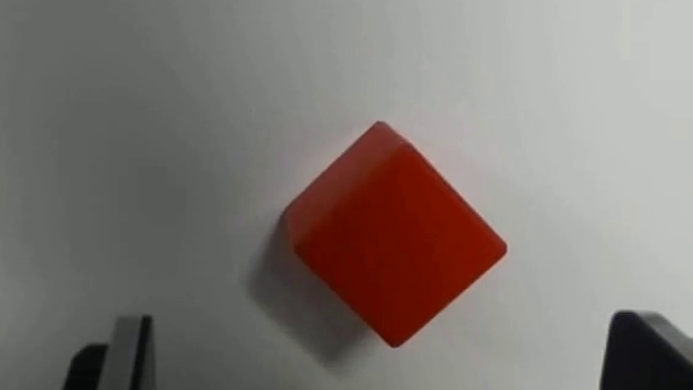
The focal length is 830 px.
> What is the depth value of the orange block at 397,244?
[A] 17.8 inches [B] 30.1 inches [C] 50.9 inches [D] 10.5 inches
[D]
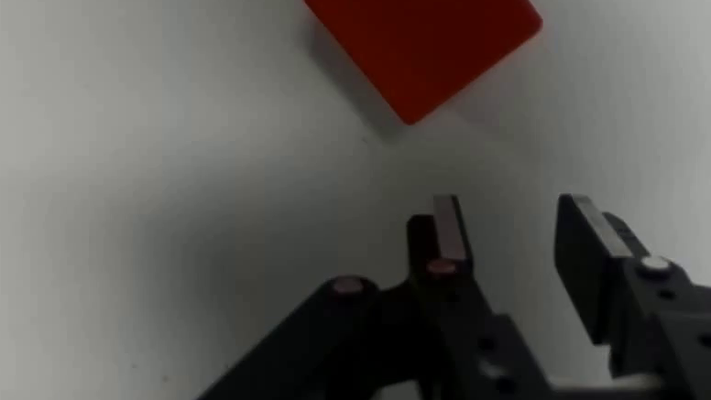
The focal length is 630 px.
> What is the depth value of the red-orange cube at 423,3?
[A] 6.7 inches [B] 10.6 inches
[A]
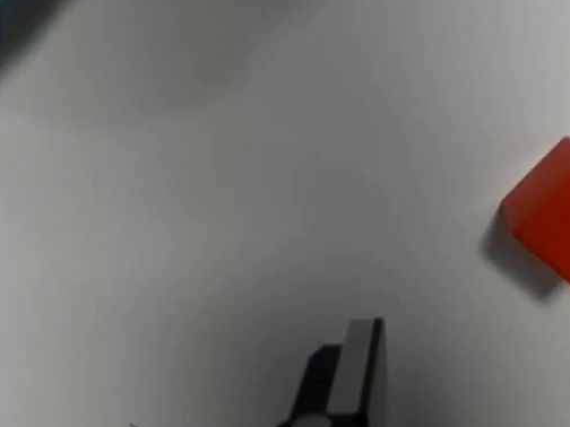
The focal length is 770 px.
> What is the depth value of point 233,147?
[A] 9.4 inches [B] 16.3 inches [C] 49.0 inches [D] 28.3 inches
[B]
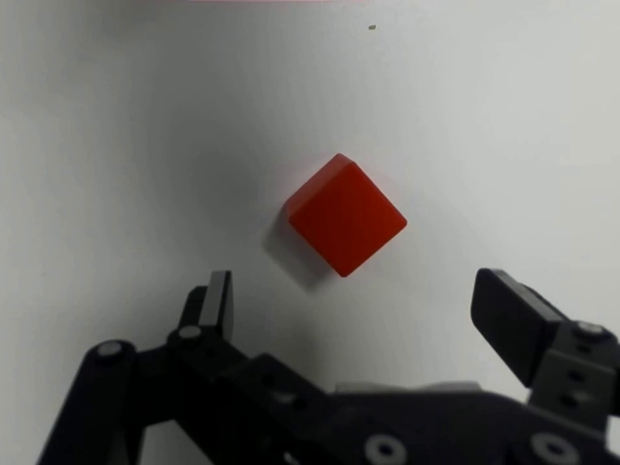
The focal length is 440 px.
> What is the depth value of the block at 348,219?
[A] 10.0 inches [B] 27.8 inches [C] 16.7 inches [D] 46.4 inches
[A]
